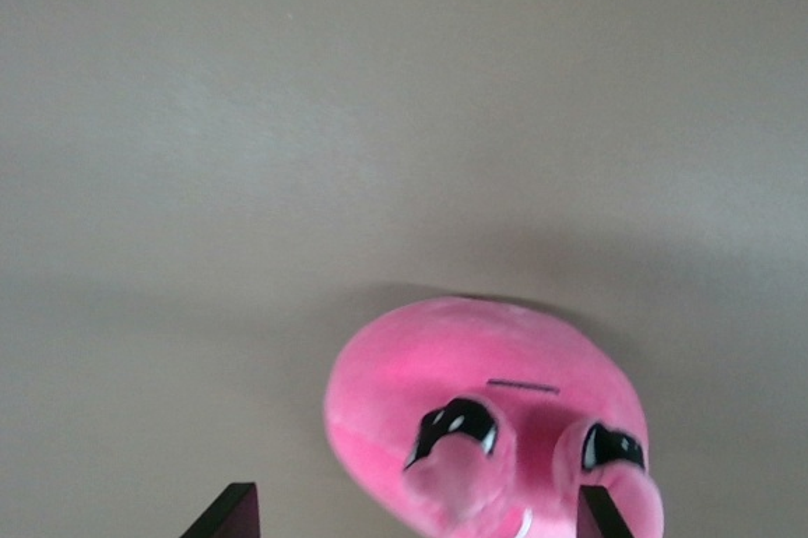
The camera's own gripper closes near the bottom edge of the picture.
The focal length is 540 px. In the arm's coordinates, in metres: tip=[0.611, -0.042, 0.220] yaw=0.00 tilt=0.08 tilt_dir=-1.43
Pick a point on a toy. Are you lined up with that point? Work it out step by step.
Toy: at (477, 410)
Spot straight below the gripper: (425, 428)
Offset right in the picture ≈ 0.023 m
Offset up in the picture ≈ 0.006 m
Picture right, in the arm's axes = (cos(yaw), sin(yaw)) = (cos(0.00), sin(0.00)) = (1.000, 0.000)
Picture up, in the arm's axes = (-sin(yaw), cos(yaw)) = (0.000, 1.000)
Move = offset right * picture right + offset up * picture up = 0.023 * (1.000, 0.000) + 0.006 * (0.000, 1.000) = (0.023, 0.006) m
Goal = tip + move = (0.611, -0.042) + (0.023, 0.006) = (0.634, -0.036) m
Distance to move = sqrt(0.023^2 + 0.006^2) = 0.024 m
Lined up (within 0.02 m)? 0.024 >= 0.02, so no
